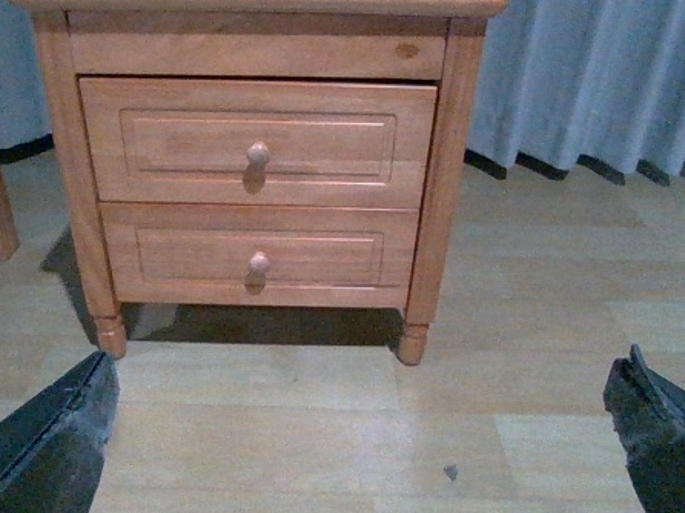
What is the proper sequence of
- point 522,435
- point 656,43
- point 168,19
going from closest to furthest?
1. point 168,19
2. point 522,435
3. point 656,43

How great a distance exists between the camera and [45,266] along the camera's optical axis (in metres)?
0.987

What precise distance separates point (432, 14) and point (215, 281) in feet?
1.237

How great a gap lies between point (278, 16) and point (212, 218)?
231 mm

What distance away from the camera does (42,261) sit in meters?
1.000

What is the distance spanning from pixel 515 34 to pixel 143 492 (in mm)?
1007

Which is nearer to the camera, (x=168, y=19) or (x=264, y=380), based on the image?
(x=168, y=19)

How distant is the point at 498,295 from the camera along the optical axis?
39.97 inches

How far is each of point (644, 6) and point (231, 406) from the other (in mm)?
1045

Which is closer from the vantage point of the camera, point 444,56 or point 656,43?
point 444,56

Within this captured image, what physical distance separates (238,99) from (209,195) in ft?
0.374

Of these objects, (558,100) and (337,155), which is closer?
(337,155)

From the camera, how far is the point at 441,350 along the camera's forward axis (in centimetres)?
89.0

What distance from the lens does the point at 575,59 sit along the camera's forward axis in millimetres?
1200

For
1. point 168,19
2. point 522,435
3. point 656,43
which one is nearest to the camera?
point 168,19

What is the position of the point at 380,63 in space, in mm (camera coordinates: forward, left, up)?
(605, -36, 190)

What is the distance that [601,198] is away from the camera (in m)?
1.334

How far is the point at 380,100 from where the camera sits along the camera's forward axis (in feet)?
2.055

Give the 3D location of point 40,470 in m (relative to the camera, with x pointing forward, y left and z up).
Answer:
(0.076, 0.038, -0.027)

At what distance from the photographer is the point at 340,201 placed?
68.0cm

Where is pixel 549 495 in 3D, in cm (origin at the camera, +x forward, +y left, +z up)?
(67.5, -22.2, -25.8)

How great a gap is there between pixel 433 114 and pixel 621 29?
2.491 feet

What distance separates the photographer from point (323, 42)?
58.9cm
